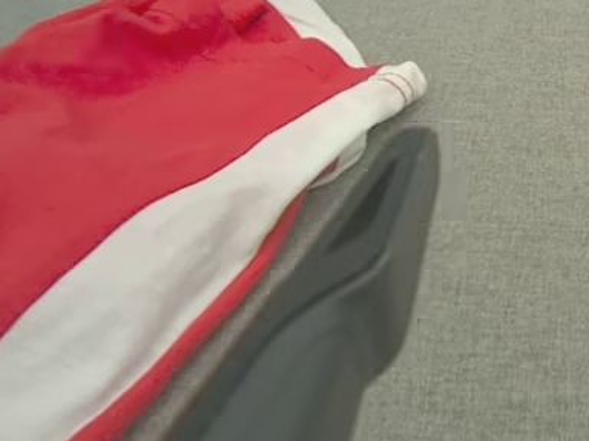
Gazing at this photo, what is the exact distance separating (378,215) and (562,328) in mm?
139

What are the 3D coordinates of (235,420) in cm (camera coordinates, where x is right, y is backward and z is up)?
(-0.4, -7.3, -1.7)

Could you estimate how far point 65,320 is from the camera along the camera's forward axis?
22.0 cm

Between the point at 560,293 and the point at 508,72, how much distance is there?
12.4 cm

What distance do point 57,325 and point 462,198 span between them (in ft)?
0.39

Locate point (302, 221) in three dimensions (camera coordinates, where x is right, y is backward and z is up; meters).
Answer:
(0.003, -0.259, 0.000)

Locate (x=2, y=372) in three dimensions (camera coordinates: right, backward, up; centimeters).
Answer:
(-6.6, -21.8, -3.5)

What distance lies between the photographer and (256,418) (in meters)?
0.07

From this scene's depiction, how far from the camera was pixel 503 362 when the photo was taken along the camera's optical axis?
0.21 metres

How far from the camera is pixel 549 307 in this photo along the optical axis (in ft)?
0.71

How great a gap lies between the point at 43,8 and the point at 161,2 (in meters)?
0.11

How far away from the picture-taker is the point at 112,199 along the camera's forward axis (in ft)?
0.79

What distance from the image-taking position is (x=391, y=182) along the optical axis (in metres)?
0.10

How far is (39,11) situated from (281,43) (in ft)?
0.50

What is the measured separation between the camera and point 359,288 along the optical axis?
0.272 ft

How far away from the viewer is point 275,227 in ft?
0.81

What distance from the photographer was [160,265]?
22.6 centimetres
